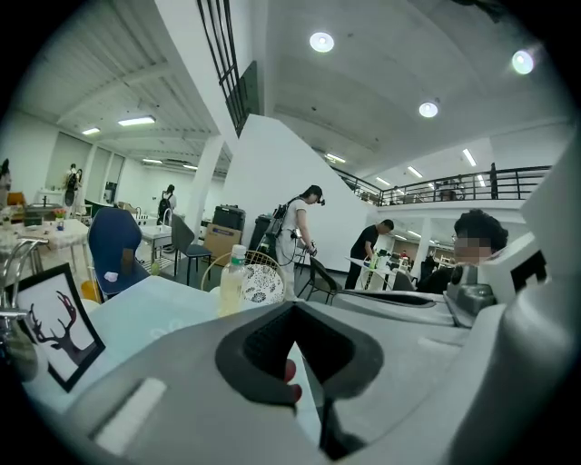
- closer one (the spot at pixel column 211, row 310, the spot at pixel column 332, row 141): spot at pixel column 211, row 310
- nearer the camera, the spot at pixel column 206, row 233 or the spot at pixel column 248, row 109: spot at pixel column 206, row 233
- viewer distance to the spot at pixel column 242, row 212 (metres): 2.45
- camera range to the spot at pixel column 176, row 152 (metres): 3.28
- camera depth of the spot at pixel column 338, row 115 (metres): 4.18
